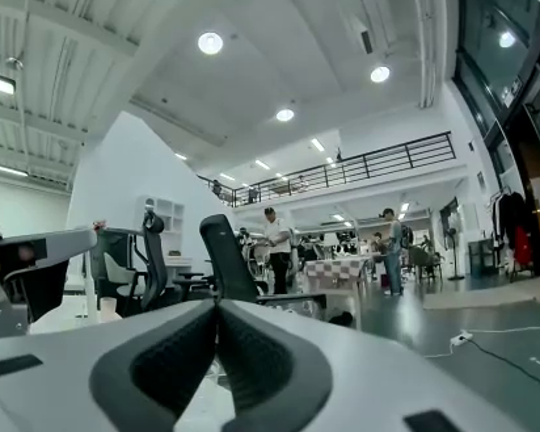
Of the two, the surface at column 118, row 58 and the surface at column 83, row 206, the farther is the surface at column 83, row 206.
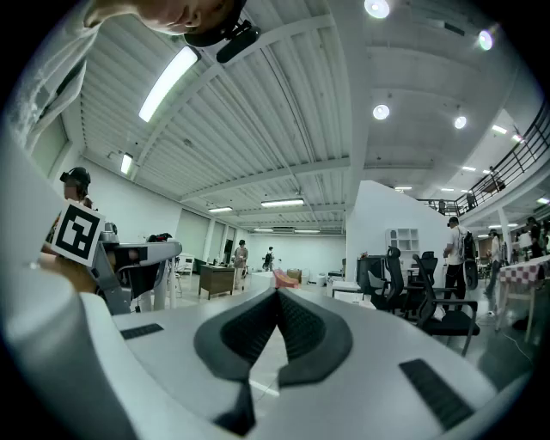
Of the two, the surface at column 178, row 224 and the surface at column 369, row 305, the farther is the surface at column 178, row 224.
